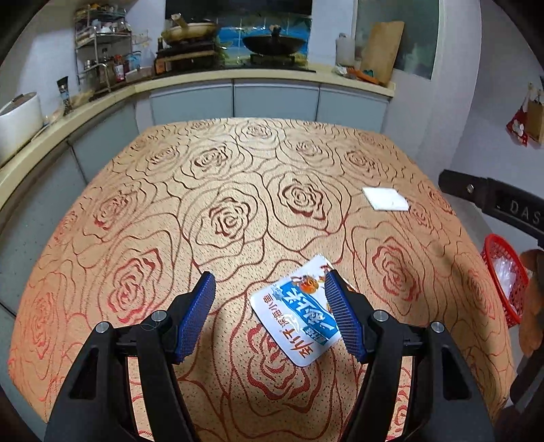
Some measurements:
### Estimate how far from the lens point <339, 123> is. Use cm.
about 85.7 centimeters

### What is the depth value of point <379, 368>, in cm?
about 4.8 centimeters

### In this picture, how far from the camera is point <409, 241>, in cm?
about 21.1 centimeters

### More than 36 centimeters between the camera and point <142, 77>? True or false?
true

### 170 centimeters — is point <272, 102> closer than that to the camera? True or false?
true

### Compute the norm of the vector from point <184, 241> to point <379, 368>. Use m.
about 0.195 meters

